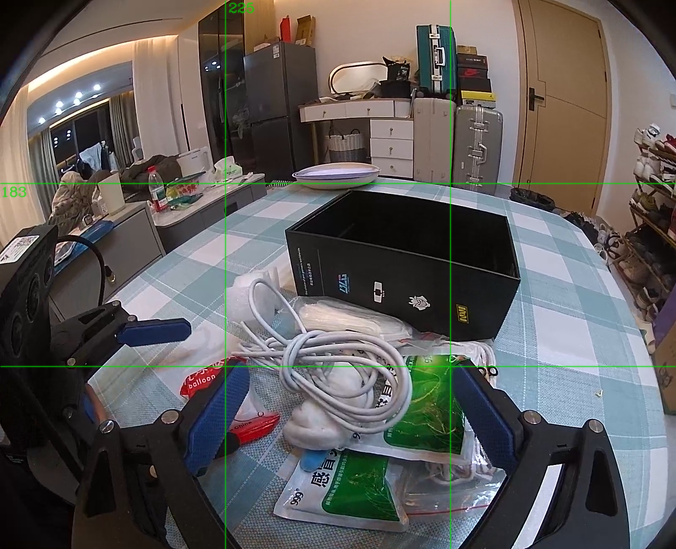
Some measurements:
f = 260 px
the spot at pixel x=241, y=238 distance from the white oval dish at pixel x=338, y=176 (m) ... 0.225
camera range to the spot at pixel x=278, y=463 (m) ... 0.127
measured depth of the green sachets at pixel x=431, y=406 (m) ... 0.119
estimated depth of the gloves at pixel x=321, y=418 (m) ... 0.113
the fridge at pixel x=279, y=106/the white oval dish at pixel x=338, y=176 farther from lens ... fridge
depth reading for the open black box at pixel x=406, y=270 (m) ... 0.170
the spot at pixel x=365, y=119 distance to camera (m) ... 1.961
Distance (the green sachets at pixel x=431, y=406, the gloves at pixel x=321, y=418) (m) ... 0.055
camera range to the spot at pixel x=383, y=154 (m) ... 1.824
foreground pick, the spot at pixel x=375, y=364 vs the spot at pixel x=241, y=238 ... spot at pixel x=375, y=364
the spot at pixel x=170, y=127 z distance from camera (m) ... 2.333
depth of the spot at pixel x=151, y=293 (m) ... 0.266
